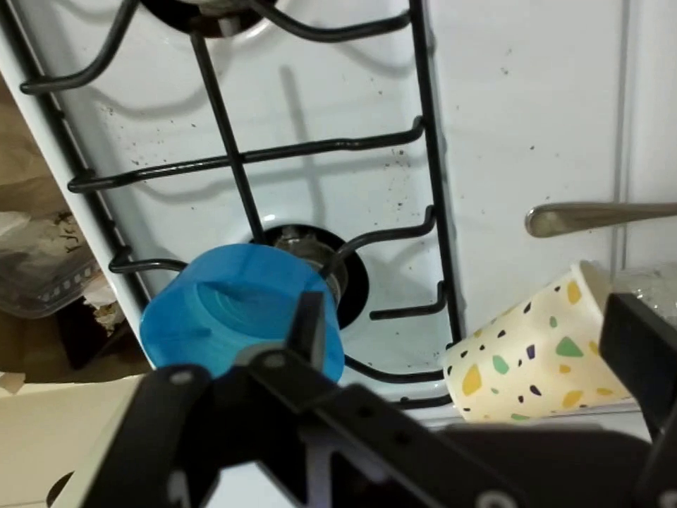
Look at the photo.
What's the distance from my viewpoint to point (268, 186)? I'd say 35.8 centimeters.
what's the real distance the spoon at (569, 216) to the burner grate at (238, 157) Approximately 20.2 centimeters.
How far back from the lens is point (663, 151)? Somewhere near 28.5 centimeters.
